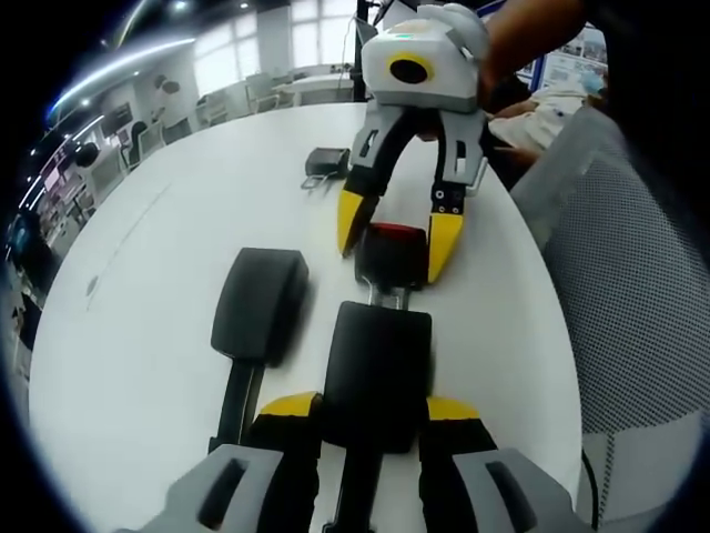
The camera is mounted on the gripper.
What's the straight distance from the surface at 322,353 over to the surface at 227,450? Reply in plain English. Best guess: 8.9 cm.
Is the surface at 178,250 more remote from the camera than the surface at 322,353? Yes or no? Yes
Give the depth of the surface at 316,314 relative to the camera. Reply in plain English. Approximately 15.4 cm.
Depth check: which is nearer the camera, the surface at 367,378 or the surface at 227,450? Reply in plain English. The surface at 227,450, I think.
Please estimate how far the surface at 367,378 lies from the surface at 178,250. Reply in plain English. 24.2 cm
